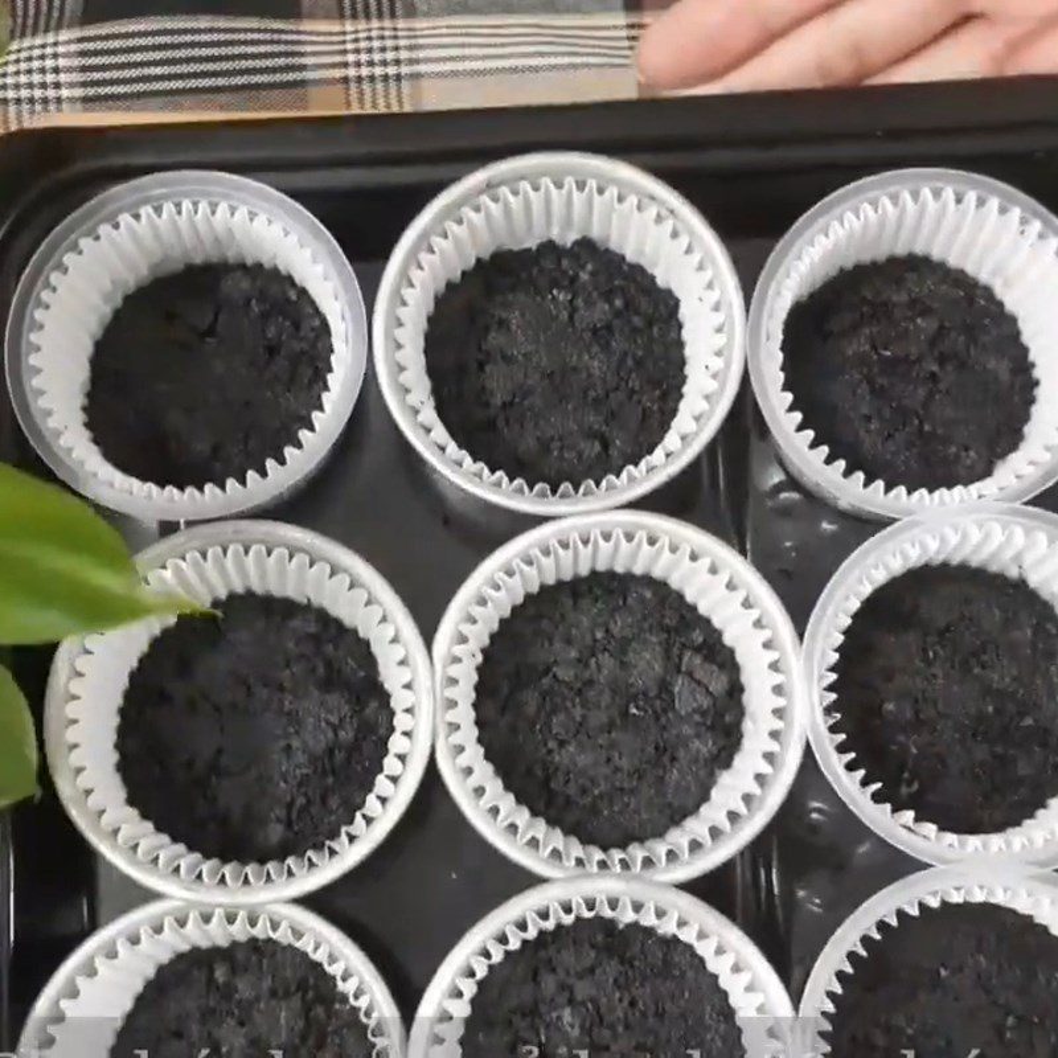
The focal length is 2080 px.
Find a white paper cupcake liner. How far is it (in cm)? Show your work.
Location: (122, 651)
Edge pixels: (87, 839), (381, 579)
Size in pixels = sqrt((381 - 87)^2 + (839 - 579)^2) = 392 px
True size: about 6.9 cm
Depth = focal length * true size / size in pixels = 2080 * 6.9 / 392 = 36.6 cm
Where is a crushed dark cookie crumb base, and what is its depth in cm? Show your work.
Location: (253, 730)
Edge pixels: (128, 802), (374, 659)
Size in pixels = sqrt((374 - 128)^2 + (802 - 659)^2) = 285 px
True size: about 5.1 cm
Depth = focal length * true size / size in pixels = 2080 * 5.1 / 285 = 37.2 cm
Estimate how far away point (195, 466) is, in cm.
38.5
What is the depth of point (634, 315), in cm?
39.1
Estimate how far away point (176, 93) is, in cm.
43.2
